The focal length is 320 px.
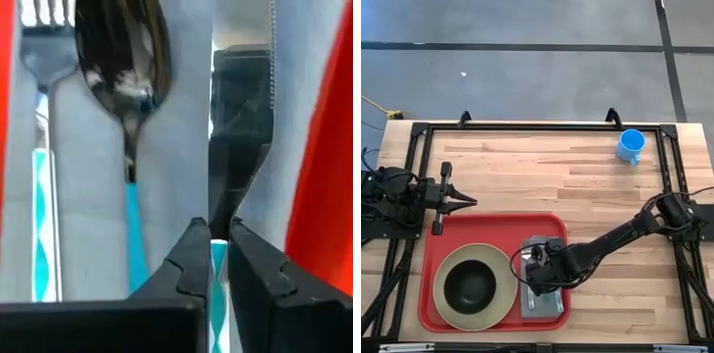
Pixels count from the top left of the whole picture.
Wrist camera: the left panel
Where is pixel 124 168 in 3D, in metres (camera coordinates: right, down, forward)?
(-0.020, -0.003, 0.129)

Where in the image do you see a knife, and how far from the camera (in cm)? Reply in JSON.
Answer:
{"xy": [237, 108], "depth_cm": 10.1}

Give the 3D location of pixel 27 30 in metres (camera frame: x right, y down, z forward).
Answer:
(-0.057, -0.056, 0.125)

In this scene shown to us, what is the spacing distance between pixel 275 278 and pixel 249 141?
49 millimetres

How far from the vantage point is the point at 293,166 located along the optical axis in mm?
118

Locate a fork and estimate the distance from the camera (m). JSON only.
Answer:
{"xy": [40, 147], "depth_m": 0.134}

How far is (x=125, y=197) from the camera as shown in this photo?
0.132 meters

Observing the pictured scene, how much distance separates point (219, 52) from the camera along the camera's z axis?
0.101 meters

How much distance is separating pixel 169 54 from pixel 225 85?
2.7 centimetres

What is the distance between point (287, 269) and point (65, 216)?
0.101 metres

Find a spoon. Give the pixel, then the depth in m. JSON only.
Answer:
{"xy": [122, 68], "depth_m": 0.118}

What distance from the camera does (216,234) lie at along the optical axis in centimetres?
10.3

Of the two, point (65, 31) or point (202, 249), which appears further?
point (65, 31)

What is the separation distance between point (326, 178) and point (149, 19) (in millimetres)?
86

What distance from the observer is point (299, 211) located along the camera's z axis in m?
0.122

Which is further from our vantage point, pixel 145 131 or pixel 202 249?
pixel 145 131

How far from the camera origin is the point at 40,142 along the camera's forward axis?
0.133 metres

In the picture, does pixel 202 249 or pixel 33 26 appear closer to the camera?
pixel 202 249

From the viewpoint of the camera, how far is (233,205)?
0.347ft

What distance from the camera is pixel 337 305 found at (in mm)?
37
